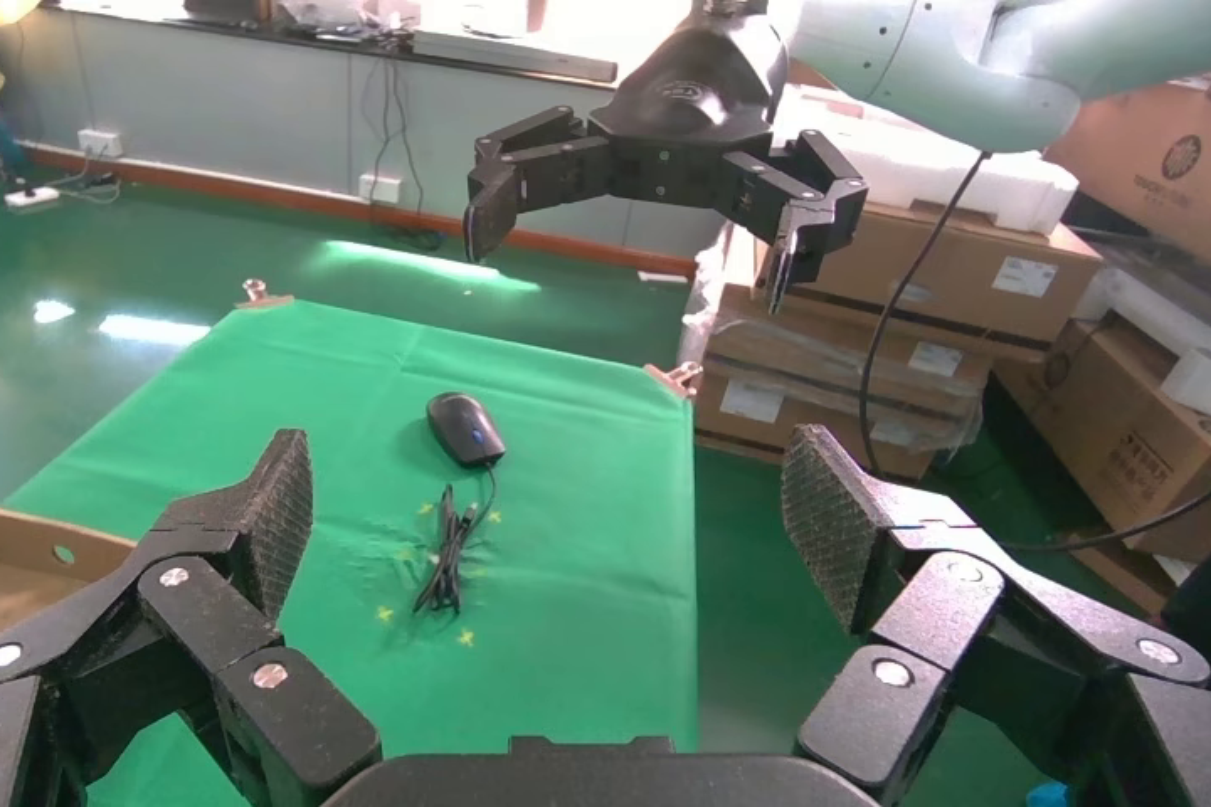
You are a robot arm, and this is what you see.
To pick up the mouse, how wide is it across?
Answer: About 5.9 centimetres
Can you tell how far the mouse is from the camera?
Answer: About 73.4 centimetres
